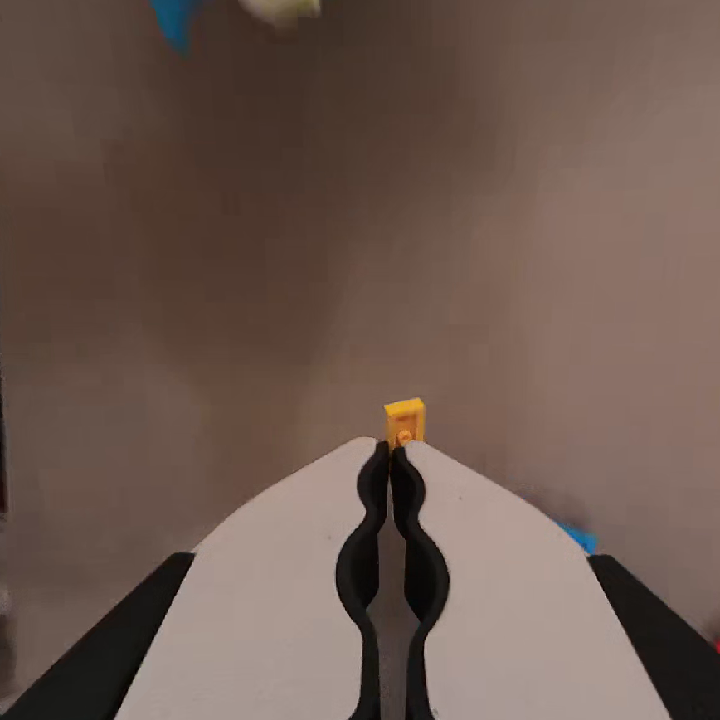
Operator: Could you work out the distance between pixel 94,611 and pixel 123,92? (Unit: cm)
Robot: ~17.2 cm
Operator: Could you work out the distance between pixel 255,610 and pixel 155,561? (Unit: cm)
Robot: ~14.6 cm
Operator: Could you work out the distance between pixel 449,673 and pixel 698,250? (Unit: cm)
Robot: ~12.4 cm
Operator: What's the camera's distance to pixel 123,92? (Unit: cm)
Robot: ~24.3 cm
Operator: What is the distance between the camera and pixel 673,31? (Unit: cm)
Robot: ~16.7 cm
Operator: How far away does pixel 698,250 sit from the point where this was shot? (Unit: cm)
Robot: ~15.6 cm
